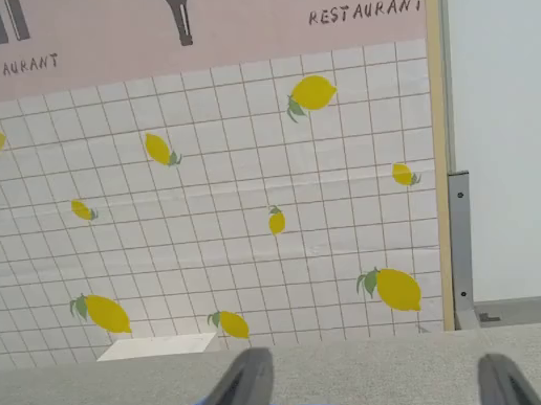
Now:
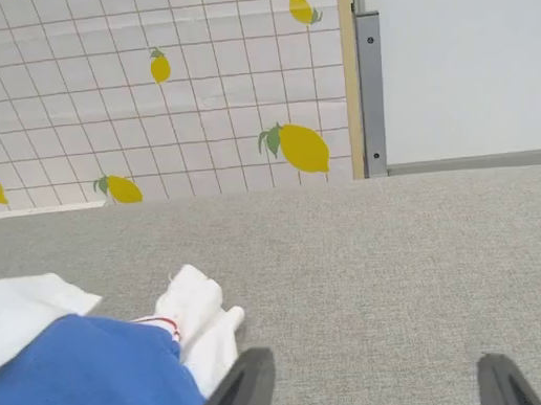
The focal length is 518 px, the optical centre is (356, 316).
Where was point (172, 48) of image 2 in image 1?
[288, 206]
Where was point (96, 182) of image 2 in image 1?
[210, 316]
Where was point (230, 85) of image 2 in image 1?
[335, 236]
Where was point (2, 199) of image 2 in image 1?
[127, 328]
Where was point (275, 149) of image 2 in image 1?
[371, 289]
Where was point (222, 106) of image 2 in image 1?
[327, 253]
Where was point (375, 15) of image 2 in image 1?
[465, 174]
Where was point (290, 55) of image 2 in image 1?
[391, 211]
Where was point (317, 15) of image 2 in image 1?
[416, 178]
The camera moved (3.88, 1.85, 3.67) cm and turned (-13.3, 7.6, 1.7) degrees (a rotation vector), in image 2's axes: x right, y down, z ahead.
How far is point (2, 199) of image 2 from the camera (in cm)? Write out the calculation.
In image 1: (127, 328)
Lens distortion: too large to triangulate
Estimated depth ≈ 93.7 cm
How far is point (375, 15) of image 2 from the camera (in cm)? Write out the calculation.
In image 1: (465, 174)
Lens distortion: small
With the camera's turn undone = (465, 174) rotated by (13.3, -7.6, -1.7) degrees = (395, 35)
Shift in x = 395 - 375 = 20 px
Pixels from centre = 395 - 356 = 39 px
Depth = (focal length × move right - pixels from centre × move ahead) / shift = (518 × 3.88 - 39 × 3.67) / 20 = (2009.84 - 143.13) / 20 = 1866.71 / 20 = 93.3 cm
